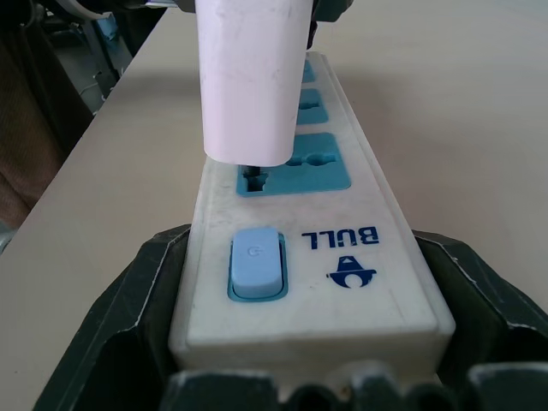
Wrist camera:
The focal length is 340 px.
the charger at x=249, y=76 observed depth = 7.3 cm
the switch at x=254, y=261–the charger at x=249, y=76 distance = 4.0 cm
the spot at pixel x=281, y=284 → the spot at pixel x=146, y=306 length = 2.6 cm
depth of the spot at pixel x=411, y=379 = 7.0 cm
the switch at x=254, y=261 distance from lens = 7.1 cm
